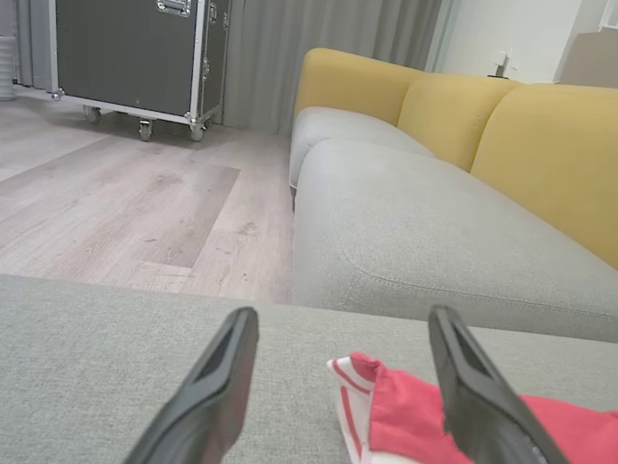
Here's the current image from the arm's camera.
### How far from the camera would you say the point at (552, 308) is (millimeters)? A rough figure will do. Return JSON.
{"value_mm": 572}

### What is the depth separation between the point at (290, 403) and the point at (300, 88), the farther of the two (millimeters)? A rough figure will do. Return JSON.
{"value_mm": 2511}

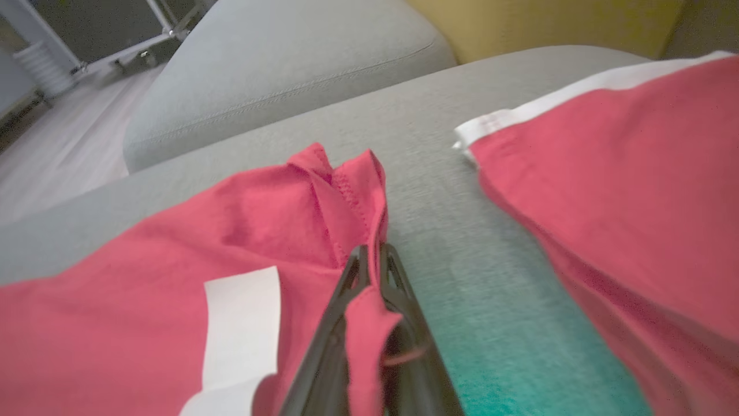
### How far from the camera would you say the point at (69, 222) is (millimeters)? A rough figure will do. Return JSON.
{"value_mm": 226}

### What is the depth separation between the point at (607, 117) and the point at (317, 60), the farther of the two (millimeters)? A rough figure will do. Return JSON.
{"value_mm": 293}

